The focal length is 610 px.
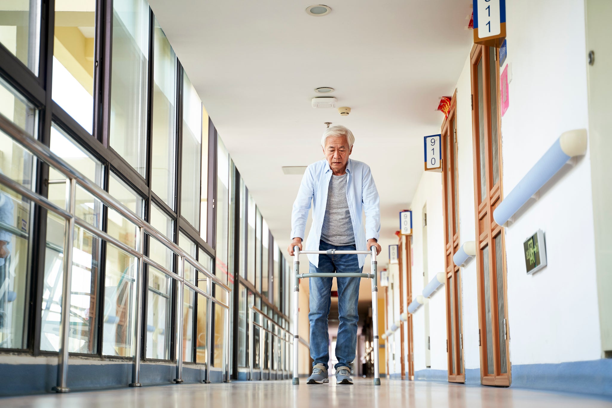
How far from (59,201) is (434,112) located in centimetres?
434

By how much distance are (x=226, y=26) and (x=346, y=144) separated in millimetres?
1562

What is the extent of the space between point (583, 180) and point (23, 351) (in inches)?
77.3

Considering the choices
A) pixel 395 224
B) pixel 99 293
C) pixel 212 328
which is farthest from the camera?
pixel 395 224

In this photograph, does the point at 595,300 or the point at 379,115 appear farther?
the point at 379,115

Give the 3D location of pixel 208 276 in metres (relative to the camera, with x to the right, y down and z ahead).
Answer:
(-0.73, 0.54, 4.58)

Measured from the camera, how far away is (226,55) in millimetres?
4785

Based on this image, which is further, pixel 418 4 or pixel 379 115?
pixel 379 115

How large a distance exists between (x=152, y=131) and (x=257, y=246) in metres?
6.09

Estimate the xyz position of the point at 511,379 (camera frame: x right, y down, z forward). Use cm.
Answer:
(112, 96, 334)

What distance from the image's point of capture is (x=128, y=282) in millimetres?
3088

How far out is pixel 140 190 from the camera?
3980mm

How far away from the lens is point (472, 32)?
441 cm

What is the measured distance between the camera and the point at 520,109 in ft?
10.1

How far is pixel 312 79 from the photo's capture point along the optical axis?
5266 millimetres

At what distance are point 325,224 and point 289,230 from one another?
344 inches

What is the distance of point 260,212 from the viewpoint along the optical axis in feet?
34.9

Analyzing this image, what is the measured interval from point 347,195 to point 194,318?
7.15 ft

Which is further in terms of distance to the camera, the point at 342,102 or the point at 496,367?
the point at 342,102

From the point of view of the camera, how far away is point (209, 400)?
1616mm

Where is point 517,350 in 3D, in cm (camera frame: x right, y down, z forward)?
(109, 76, 316)

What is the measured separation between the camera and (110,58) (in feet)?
11.3

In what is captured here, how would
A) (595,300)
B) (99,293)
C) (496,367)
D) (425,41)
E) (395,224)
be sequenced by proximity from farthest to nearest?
(395,224) > (425,41) > (496,367) > (99,293) > (595,300)
